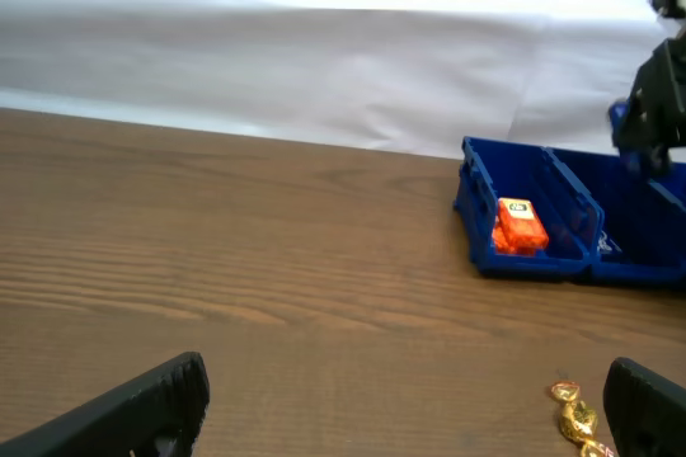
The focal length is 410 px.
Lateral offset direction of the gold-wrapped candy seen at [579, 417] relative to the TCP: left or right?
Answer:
right
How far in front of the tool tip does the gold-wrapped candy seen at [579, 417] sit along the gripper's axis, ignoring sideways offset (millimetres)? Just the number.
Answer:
128
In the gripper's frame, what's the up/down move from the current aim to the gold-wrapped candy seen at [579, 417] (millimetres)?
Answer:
down: 166
